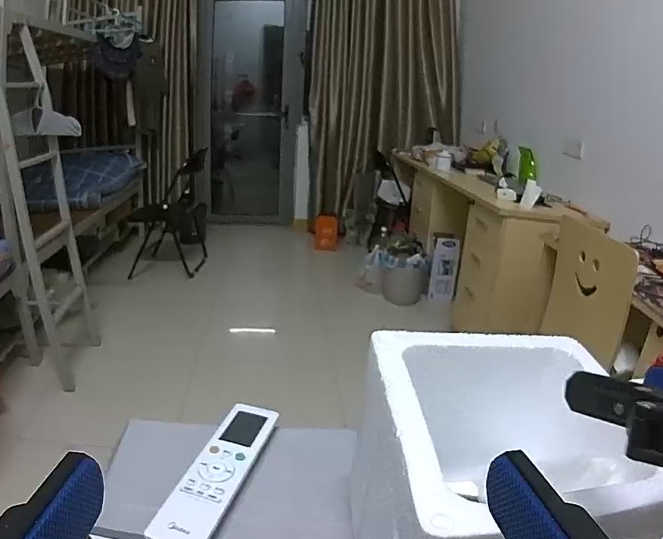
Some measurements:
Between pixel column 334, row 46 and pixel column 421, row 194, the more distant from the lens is pixel column 334, row 46.
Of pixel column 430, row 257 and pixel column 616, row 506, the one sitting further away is pixel column 430, row 257.
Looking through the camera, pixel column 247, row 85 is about three hundred sixty-two centimetres away.
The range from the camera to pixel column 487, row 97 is three hundred eleven centimetres.
